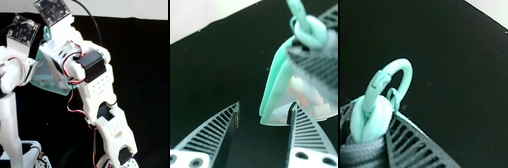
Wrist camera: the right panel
lens-to-point at x=474, y=1 distance: 52.3 cm
the point at x=495, y=160 vs the point at x=497, y=76 nearer: The point at x=495, y=160
the point at x=466, y=128 distance from viewpoint: 40.3 cm
Euclidean the point at x=466, y=128–the point at x=423, y=164: 31.4 cm
